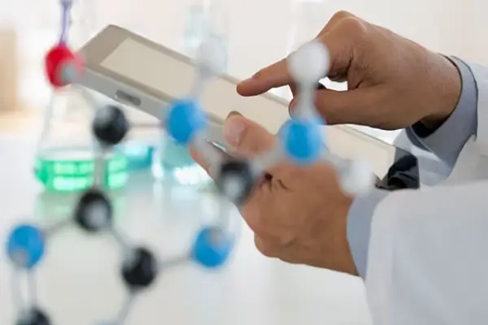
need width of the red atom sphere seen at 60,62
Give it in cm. around 2.2 cm
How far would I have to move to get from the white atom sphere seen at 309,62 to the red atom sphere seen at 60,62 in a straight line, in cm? around 15.3 cm
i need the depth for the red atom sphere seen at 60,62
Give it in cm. around 64.7 cm
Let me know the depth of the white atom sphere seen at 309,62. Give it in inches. around 22.4 in
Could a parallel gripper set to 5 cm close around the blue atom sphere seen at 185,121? yes
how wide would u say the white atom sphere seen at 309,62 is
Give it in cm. around 2.2 cm
